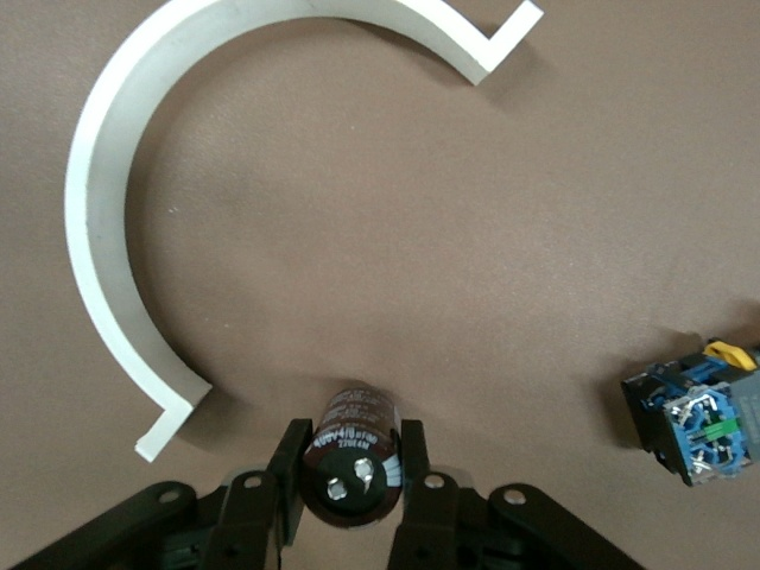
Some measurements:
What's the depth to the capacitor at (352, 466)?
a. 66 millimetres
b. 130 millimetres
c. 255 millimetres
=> b. 130 millimetres
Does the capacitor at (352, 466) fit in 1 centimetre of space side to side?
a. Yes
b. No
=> b. No
